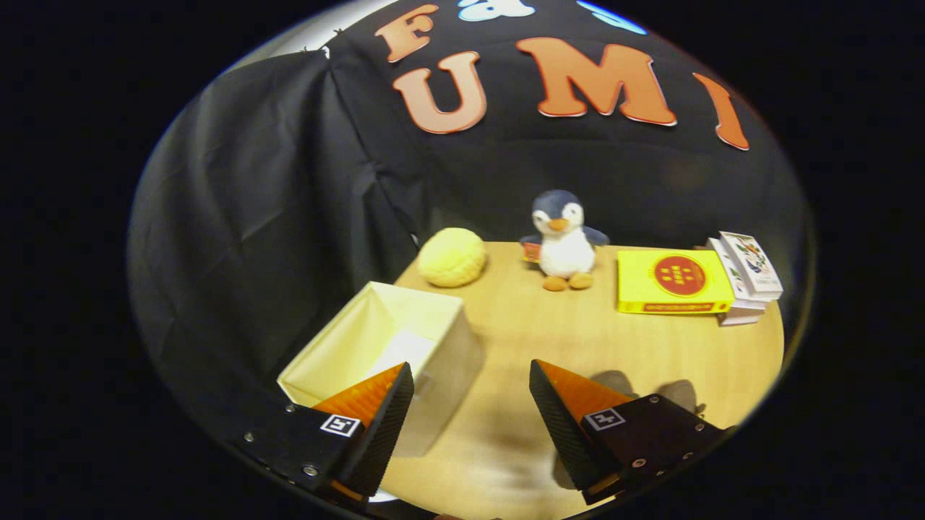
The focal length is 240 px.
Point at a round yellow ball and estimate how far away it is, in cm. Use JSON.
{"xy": [452, 256], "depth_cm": 50.6}
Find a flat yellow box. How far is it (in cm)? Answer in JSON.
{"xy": [672, 283], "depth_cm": 33.0}
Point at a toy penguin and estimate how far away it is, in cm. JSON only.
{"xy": [564, 238], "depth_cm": 43.7}
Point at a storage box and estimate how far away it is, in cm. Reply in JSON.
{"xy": [441, 347], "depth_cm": 25.7}
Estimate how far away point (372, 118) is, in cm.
67.6
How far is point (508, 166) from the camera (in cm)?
61.9
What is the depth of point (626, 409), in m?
0.06
